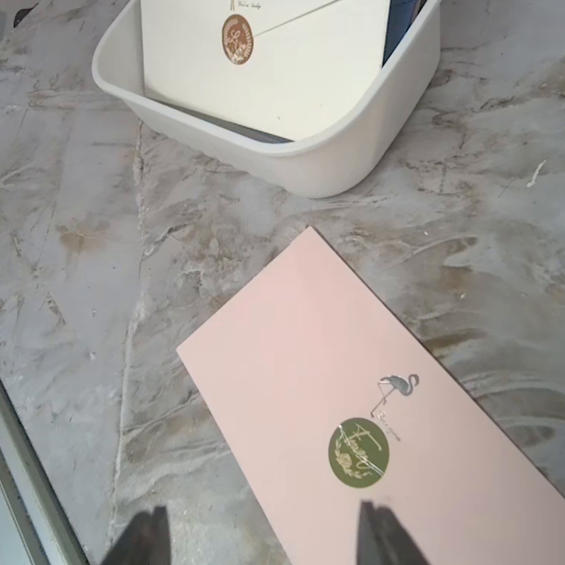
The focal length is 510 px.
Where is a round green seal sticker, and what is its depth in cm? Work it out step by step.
Location: (357, 444)
Edges: (328, 452), (389, 452)
Apparent span = 389 - 328 = 61 px
Actual span ~ 2.9 cm
Depth = focal length * actual span / apparent span = 510 * 2.9 / 61 = 24.2 cm
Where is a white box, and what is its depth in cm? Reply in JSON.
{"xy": [321, 164], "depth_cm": 27.9}
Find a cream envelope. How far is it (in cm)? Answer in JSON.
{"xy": [266, 26], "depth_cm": 33.7}
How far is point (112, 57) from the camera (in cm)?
39.2
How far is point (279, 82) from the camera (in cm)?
33.7
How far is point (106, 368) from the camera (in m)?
0.330
